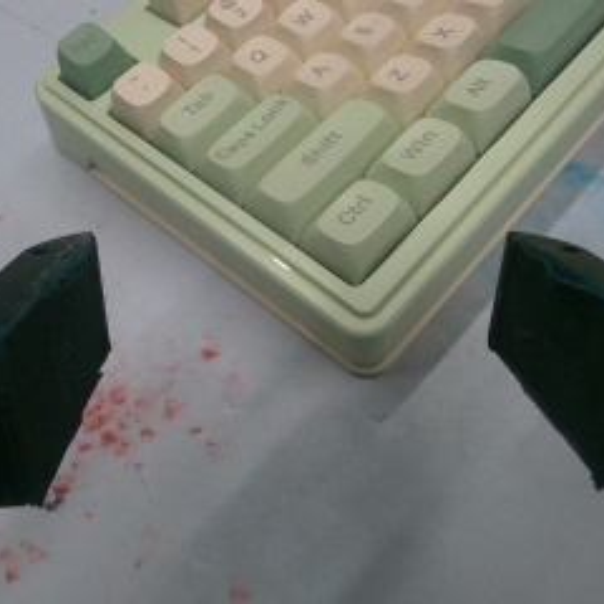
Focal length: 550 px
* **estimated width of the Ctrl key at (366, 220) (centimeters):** 2
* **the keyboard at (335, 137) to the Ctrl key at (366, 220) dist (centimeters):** 3
